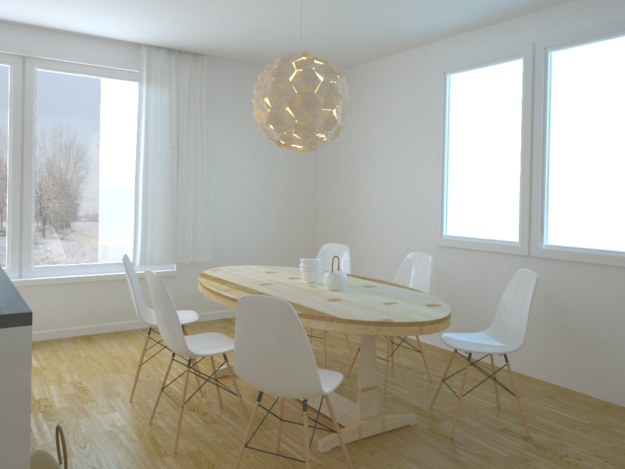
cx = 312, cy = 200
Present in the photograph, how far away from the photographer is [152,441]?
9.32 feet

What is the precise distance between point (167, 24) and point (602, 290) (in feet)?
12.6

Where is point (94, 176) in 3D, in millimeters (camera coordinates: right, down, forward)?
(-2030, -225, 5027)

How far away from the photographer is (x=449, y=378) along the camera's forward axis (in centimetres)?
392

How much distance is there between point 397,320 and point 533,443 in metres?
1.14

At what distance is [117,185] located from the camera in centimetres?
515

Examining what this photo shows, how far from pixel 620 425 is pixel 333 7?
10.8 feet

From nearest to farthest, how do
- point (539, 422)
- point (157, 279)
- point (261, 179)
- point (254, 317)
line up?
point (254, 317) → point (157, 279) → point (539, 422) → point (261, 179)

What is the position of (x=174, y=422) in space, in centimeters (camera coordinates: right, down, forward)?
(-79, 127, 309)

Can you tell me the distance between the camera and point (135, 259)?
5.10 m

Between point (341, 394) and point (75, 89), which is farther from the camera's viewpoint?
point (75, 89)

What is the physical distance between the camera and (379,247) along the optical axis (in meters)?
5.42

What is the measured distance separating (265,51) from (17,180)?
251 centimetres

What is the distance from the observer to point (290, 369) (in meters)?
2.22

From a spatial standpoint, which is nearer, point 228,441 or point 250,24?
point 228,441

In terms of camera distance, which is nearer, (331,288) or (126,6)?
(331,288)

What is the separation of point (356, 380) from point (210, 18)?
2.98 m

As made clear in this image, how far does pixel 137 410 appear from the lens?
3241mm

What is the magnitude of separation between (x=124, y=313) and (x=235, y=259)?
1240mm

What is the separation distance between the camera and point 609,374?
11.6 feet

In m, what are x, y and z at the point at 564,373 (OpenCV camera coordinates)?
(1.77, 1.21, 3.79)

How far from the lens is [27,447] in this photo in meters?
1.60

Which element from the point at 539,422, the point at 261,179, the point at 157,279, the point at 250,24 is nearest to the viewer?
the point at 157,279
